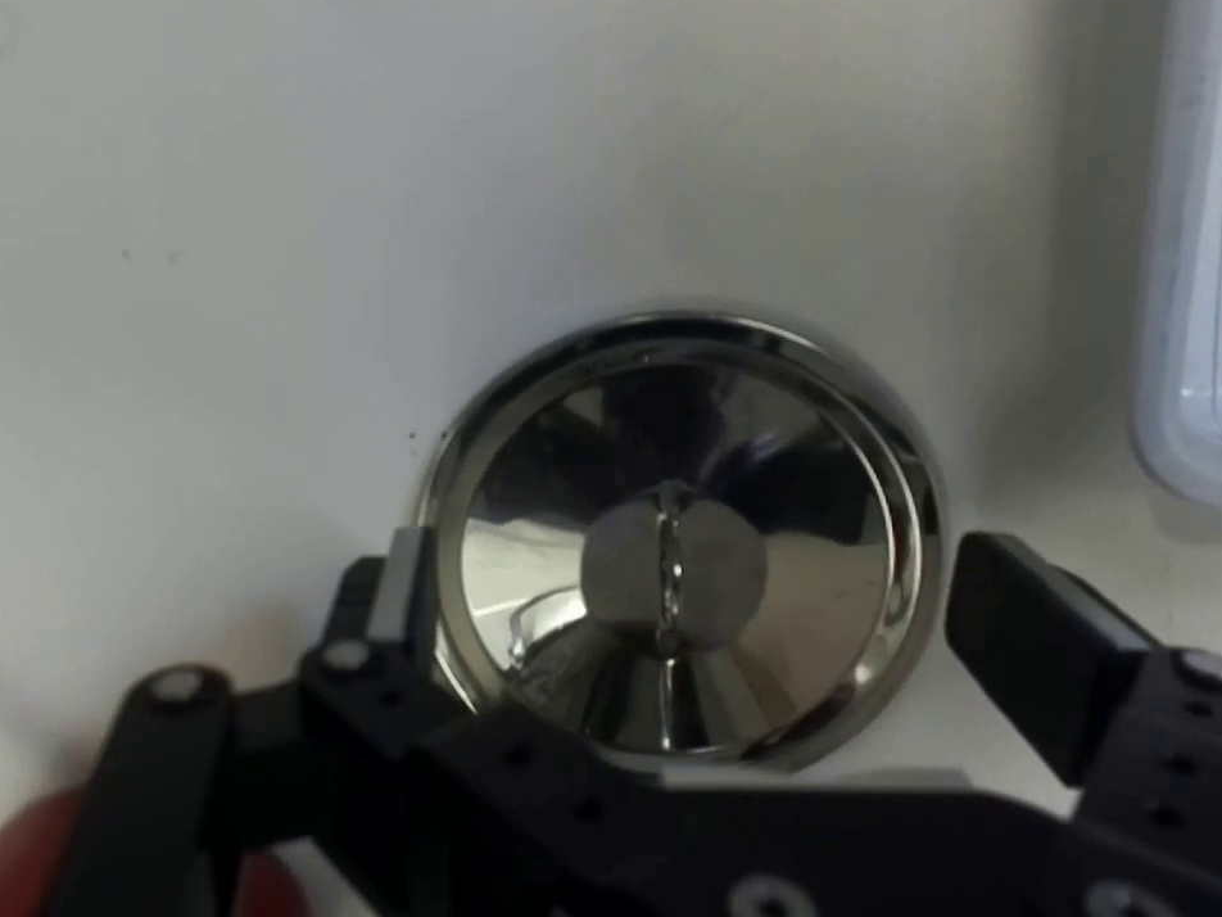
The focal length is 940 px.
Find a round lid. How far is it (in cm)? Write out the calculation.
Pixel: (680, 510)
Endpoints: (673, 754), (687, 315)
Apparent span = √((687 − 673)² + (754 − 315)²) = 439 px
True span ≈ 8.9 cm
Distance = focal length × true span ÷ apparent span = 940 × 8.9 ÷ 439 = 19.1 cm
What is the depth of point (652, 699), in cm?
18.9
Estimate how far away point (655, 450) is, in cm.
17.5
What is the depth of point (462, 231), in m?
0.169
